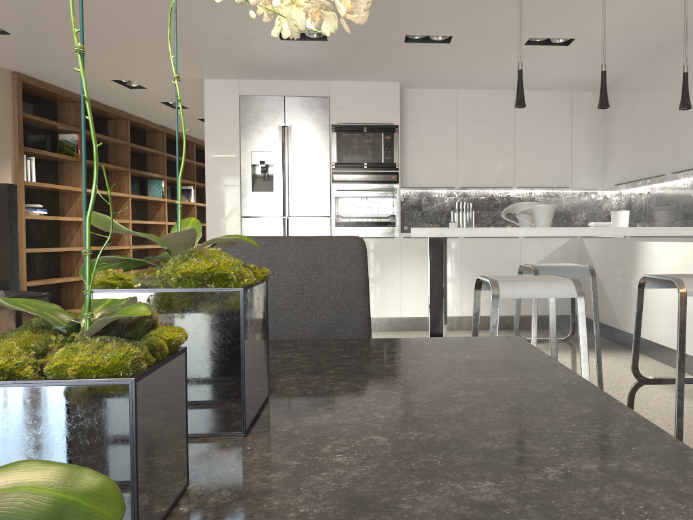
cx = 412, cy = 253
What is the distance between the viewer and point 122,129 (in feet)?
24.1

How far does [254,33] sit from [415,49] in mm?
1280

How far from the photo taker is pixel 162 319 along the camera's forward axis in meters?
0.59

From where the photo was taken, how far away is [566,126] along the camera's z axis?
6.32 metres

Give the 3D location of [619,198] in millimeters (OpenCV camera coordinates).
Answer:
(2345, -625, 6723)

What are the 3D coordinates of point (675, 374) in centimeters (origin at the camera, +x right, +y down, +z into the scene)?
(182, 83, 413)

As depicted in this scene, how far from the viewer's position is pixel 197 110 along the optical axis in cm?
719

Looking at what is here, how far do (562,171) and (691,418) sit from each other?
3.65 metres

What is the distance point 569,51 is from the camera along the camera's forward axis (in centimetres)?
498

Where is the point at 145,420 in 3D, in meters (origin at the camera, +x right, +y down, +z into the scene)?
(-0.17, 0.11, 0.39)

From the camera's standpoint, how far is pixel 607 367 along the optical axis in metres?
4.33

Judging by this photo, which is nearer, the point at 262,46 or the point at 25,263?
the point at 262,46

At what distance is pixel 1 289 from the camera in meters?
3.34

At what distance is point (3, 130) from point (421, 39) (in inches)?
152

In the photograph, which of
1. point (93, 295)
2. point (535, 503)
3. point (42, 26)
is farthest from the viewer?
point (42, 26)

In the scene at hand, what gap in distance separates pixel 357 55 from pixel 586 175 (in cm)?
279

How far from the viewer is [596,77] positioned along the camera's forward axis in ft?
19.0

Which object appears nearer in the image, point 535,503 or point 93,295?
point 535,503

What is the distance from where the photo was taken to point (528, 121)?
629 centimetres

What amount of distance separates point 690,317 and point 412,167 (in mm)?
3174

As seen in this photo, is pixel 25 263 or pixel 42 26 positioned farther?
pixel 25 263

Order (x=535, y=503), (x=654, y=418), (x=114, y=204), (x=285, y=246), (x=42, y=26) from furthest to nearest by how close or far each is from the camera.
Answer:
(x=114, y=204) > (x=42, y=26) > (x=654, y=418) > (x=285, y=246) > (x=535, y=503)

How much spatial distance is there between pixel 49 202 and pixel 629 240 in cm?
584
